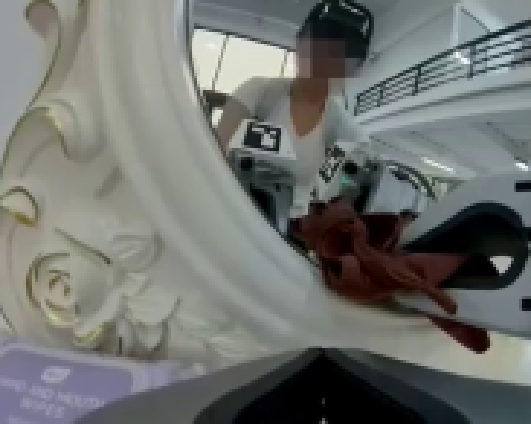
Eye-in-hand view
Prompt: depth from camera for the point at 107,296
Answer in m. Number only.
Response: 0.13

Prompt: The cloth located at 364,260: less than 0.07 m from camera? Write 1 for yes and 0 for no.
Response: 0

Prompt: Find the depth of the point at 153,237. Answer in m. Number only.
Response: 0.13

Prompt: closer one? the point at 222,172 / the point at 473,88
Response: point at 222,172

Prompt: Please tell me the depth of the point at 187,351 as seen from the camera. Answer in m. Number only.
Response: 0.15

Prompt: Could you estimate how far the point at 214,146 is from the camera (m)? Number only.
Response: 0.14

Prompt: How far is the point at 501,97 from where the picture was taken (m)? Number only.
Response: 1.68

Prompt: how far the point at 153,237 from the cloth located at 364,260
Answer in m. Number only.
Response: 0.12

